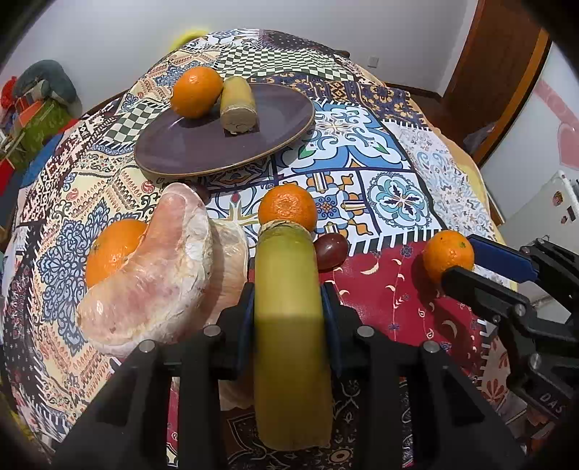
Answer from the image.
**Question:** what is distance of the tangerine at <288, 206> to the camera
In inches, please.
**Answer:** 5.0 in

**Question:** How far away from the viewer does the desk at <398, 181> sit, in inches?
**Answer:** 7.0 in

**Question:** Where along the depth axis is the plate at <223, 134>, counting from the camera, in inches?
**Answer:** 8.0 in

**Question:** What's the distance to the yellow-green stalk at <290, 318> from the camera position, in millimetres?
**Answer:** 87 mm

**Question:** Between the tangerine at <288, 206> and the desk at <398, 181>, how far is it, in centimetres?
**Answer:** 11.3 cm

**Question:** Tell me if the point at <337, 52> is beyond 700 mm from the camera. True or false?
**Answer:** False

